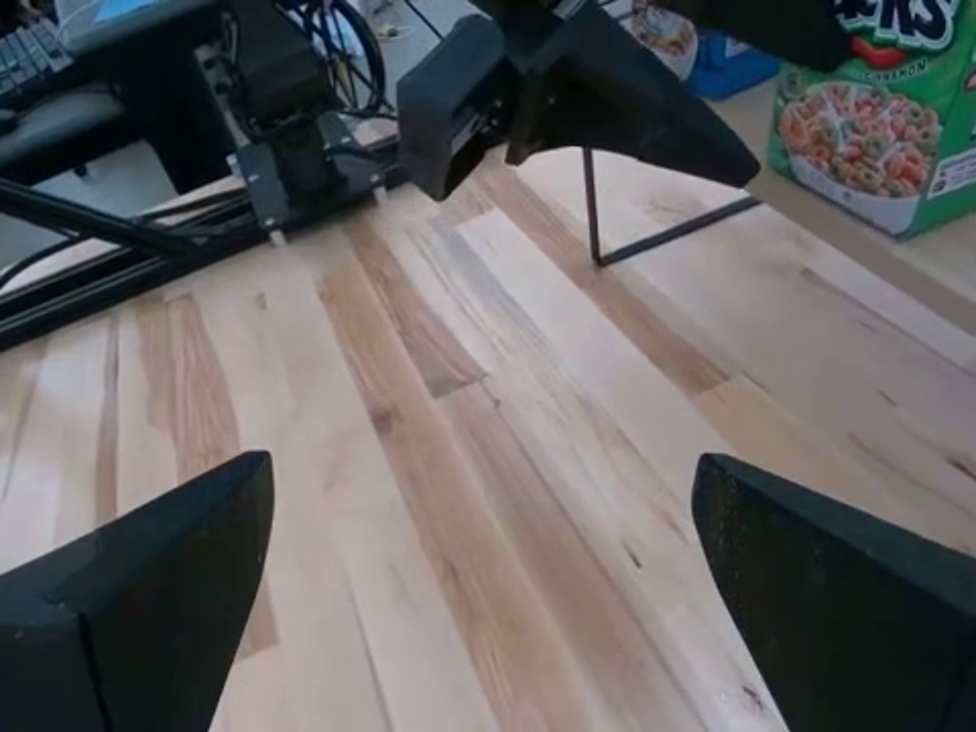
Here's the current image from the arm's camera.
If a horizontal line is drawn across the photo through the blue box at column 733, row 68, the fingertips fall below it.
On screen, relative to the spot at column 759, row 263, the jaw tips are lower.
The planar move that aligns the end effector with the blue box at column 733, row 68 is 13.8 cm to the right and 8.2 cm up.
